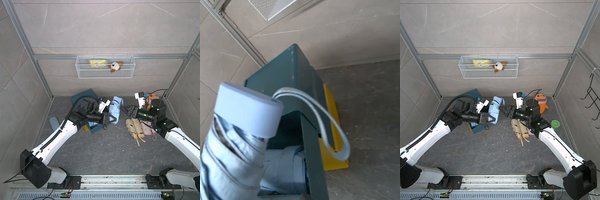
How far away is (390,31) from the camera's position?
1.658 feet

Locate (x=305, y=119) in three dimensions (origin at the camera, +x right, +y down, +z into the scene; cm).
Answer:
(0.6, 3.1, 27.6)

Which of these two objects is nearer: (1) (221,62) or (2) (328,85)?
(2) (328,85)

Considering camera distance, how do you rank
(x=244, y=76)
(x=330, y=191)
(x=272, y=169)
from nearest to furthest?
1. (x=272, y=169)
2. (x=330, y=191)
3. (x=244, y=76)

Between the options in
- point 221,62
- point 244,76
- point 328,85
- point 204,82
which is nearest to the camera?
point 328,85

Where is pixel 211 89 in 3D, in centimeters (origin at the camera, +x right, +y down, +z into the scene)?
(-41.9, -5.2, 65.6)

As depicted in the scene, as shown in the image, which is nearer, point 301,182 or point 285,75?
point 301,182

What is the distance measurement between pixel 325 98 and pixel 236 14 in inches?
20.79

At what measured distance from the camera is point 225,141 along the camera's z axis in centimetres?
10.5

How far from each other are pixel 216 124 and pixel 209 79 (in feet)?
2.156

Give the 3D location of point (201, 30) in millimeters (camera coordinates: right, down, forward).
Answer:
(-435, -298, 616)

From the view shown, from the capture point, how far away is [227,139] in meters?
0.102

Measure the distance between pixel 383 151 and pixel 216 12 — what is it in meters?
0.757

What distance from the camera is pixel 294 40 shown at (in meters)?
0.649

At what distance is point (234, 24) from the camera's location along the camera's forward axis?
70.5 cm

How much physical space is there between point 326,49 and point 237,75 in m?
0.427

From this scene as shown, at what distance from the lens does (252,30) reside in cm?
69.8

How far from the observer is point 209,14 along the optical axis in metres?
0.642

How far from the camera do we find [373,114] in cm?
45.8

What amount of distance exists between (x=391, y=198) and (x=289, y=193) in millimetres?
215

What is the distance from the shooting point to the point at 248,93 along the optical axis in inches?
4.17

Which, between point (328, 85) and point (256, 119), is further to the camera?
point (328, 85)

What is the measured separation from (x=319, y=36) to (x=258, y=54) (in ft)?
1.179
